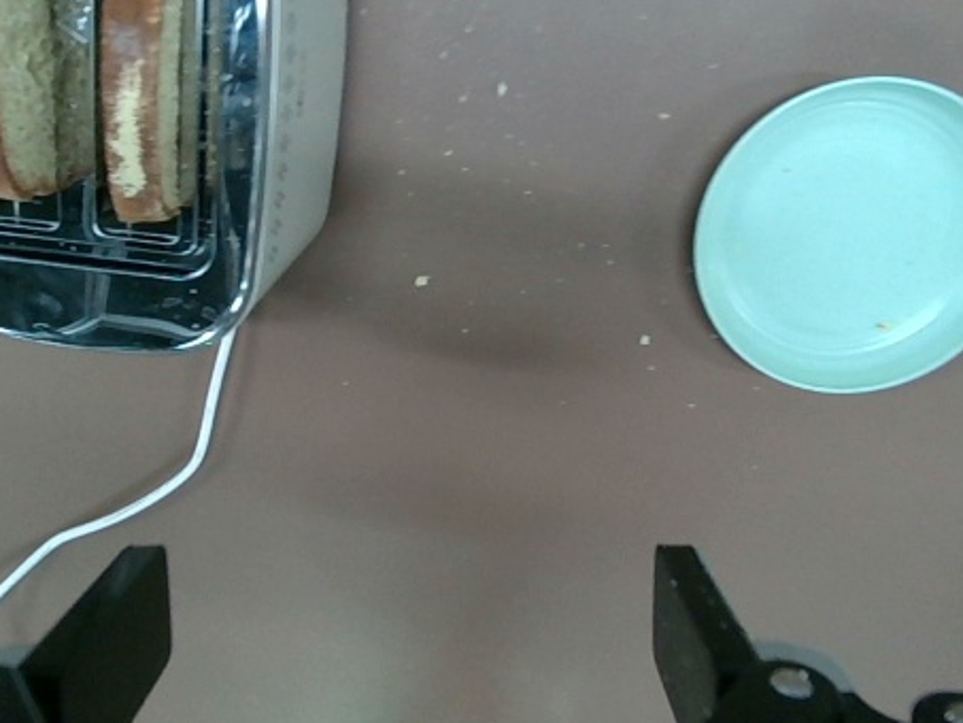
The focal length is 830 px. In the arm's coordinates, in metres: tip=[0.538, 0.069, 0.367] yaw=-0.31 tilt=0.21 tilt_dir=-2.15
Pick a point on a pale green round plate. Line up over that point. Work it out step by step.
Pale green round plate: at (864, 234)
Going straight down, the gripper lands at: (481, 181)
Gap right in the picture ≈ 0.238 m
Gap up in the picture ≈ -0.036 m
Picture right, in the arm's axes = (cos(yaw), sin(yaw)) = (cos(-0.31), sin(-0.31)) = (0.952, -0.305)
Picture up, in the arm's axes = (-sin(yaw), cos(yaw)) = (0.305, 0.952)
Move = gap right × picture right + gap up × picture up = 0.238 × (0.952, -0.305) + (-0.036) × (0.305, 0.952) = (0.216, -0.107) m
Goal = tip + move = (0.538, 0.069) + (0.216, -0.107) = (0.754, -0.038) m
Distance to move = √(0.216² + (-0.107)²) = 0.241 m
Lined up before the move (within 0.02 m)? 0.241 ≥ 0.02, so no
